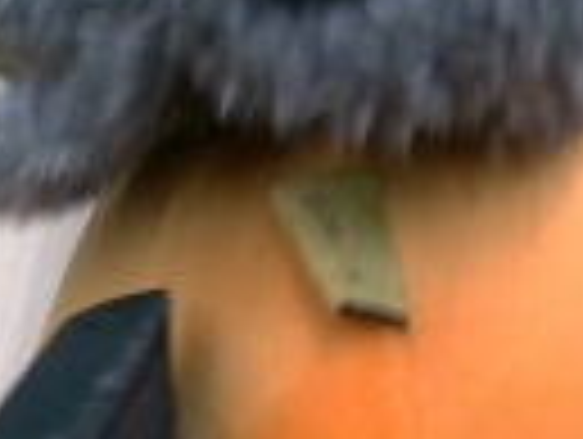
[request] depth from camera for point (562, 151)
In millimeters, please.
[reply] 97 millimeters
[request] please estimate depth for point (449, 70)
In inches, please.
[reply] 3.4 inches
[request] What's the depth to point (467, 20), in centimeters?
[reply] 8.4 centimeters
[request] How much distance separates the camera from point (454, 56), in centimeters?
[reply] 8.6 centimeters
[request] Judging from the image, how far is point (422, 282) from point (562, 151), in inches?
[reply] 0.8 inches
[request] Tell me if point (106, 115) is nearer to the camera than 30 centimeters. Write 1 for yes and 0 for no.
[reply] 1
